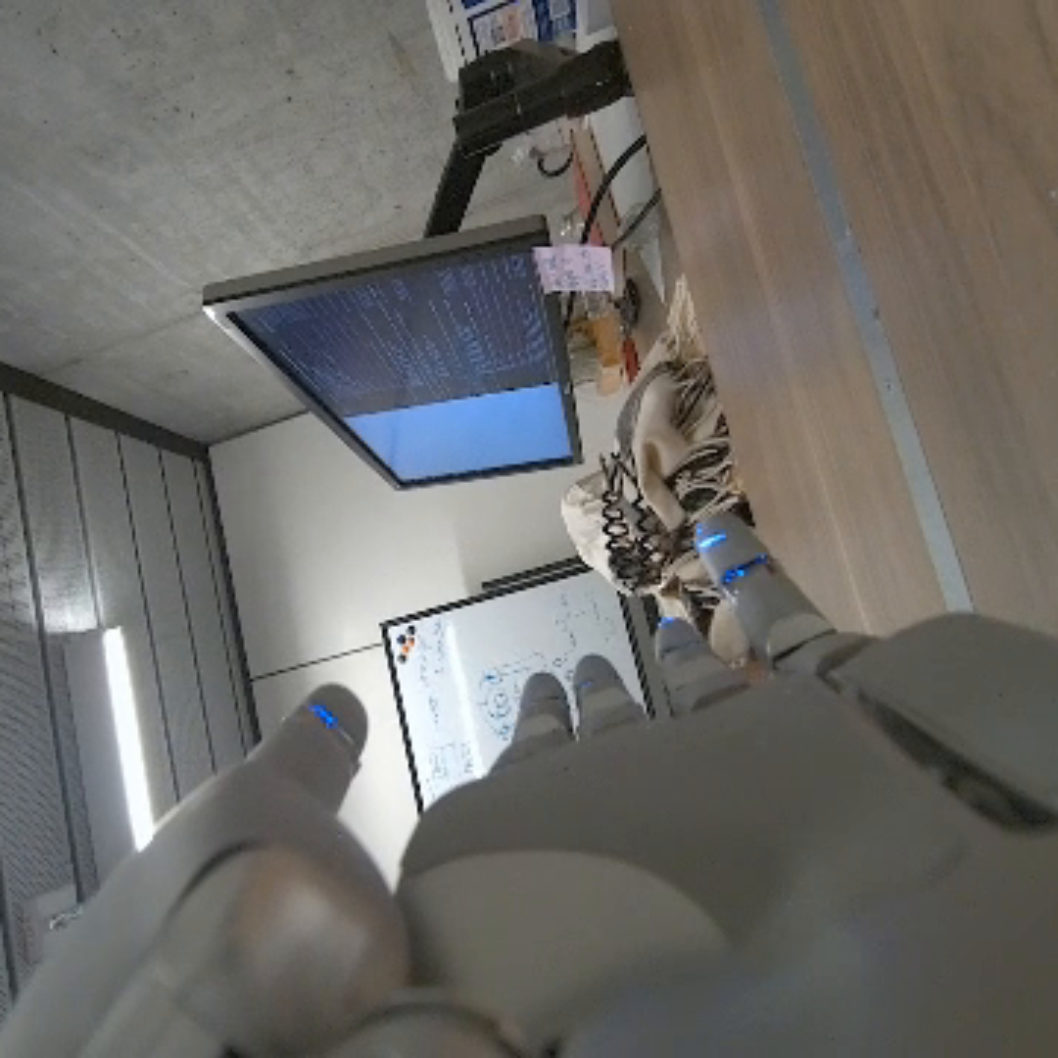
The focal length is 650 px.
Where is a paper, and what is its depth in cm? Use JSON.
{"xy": [574, 265], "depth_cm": 67.0}
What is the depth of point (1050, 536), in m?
0.180
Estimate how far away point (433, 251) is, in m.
0.649
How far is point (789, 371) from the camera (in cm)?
34.9
